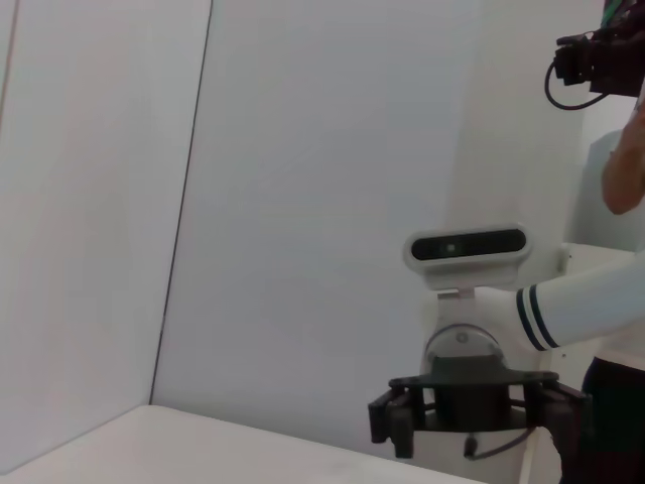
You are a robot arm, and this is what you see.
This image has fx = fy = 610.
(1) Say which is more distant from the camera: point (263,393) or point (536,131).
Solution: point (536,131)
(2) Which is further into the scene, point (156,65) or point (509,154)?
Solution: point (509,154)
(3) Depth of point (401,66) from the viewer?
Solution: roughly 34 in
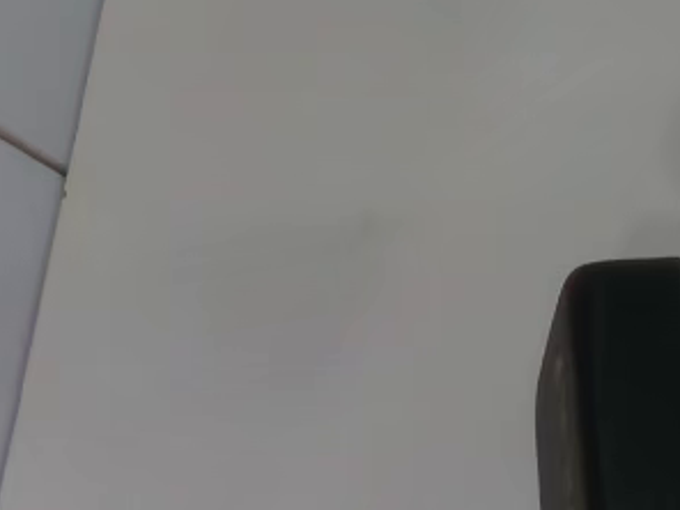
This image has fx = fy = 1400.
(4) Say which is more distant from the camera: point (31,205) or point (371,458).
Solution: point (31,205)
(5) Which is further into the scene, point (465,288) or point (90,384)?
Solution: point (90,384)
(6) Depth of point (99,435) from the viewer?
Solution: roughly 16 in
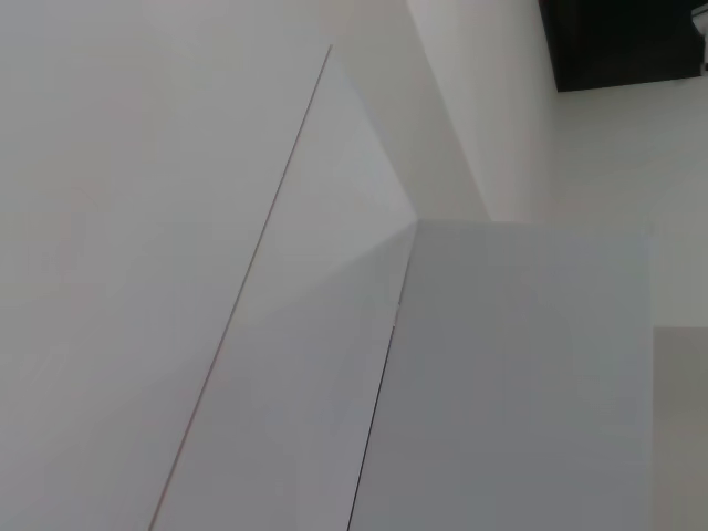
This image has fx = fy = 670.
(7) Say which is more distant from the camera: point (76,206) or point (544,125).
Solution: point (544,125)
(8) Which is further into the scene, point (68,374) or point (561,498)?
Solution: point (561,498)
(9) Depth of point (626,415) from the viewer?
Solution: roughly 36 in
